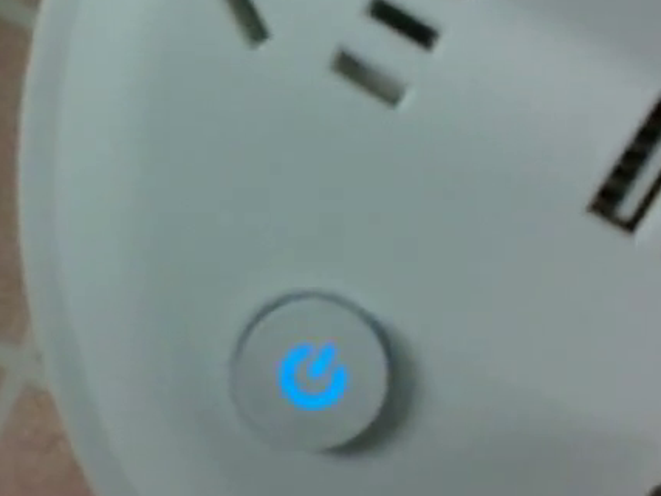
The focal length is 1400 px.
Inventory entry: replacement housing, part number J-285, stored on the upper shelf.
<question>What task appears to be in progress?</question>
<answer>Possibly operating a power button.</answer>
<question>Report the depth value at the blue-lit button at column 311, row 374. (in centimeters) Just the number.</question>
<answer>13.9</answer>
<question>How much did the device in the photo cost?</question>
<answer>The price of the device cannot be determined from the photo.</answer>
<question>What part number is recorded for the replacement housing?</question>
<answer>The recorded part number is J-285.</answer>
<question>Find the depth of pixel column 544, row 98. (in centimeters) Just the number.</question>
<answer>13.9</answer>
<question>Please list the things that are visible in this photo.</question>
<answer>The photo shows a pale, rounded device with several slots, a round button bearing a glowing blue power symbol, and a tiled surface at the left edge.</answer>
